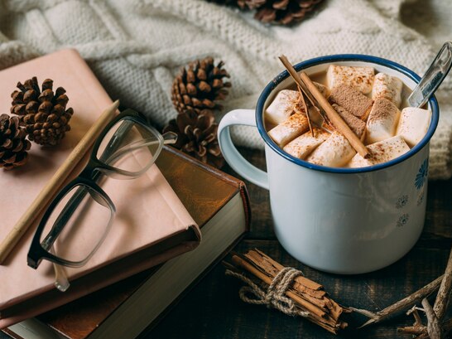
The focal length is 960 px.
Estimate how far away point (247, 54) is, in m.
0.623
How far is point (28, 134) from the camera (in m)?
0.532
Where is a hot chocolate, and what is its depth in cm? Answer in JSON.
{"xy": [359, 114], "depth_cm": 51.2}
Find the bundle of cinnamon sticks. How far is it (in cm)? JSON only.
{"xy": [296, 290], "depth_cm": 52.5}
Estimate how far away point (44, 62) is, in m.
0.585
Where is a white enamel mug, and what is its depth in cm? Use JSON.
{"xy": [339, 196], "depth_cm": 49.2}
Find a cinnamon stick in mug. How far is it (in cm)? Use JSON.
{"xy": [335, 117], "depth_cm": 50.6}
